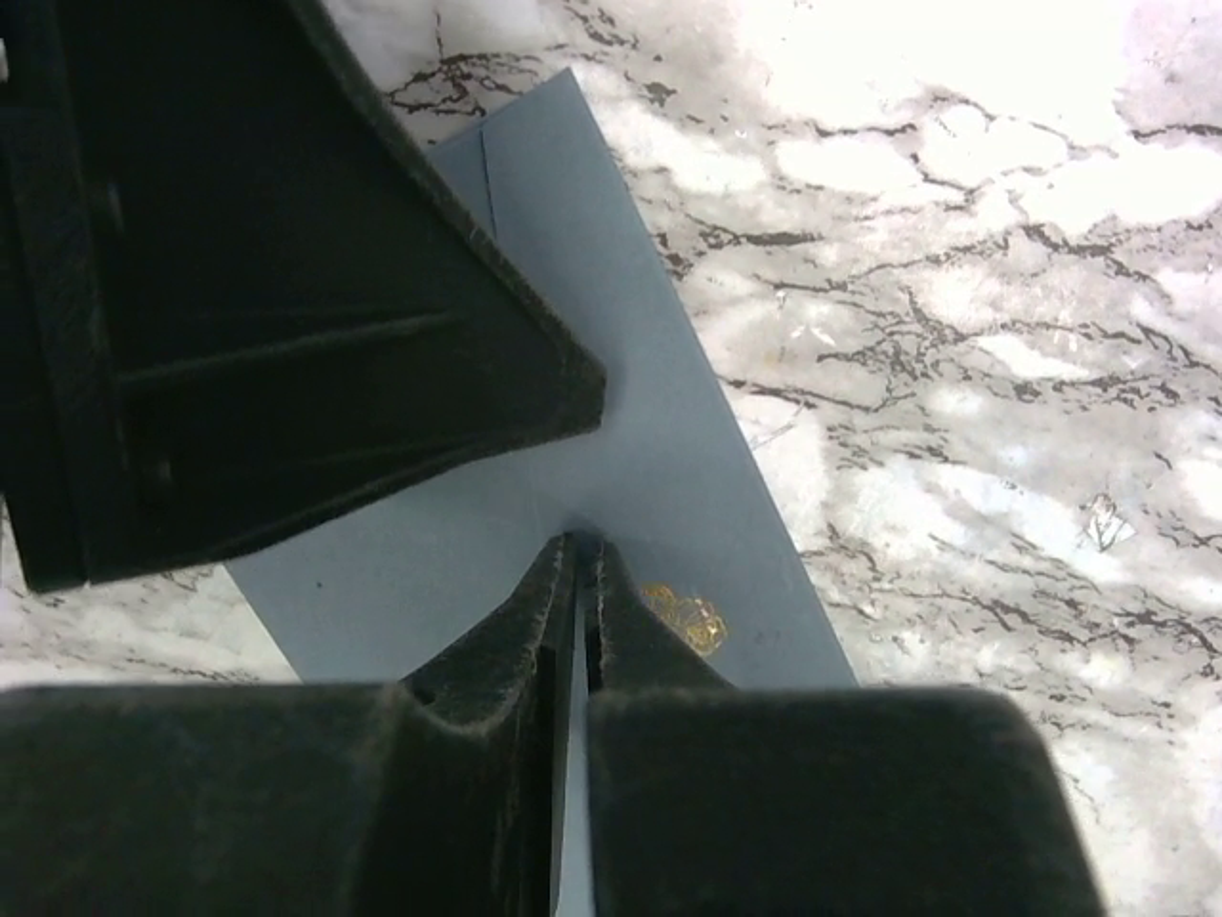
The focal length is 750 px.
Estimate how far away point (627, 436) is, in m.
0.146
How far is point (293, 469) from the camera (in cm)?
9.9
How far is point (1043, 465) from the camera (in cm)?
14.3
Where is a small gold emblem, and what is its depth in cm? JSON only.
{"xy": [694, 619], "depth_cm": 15.6}
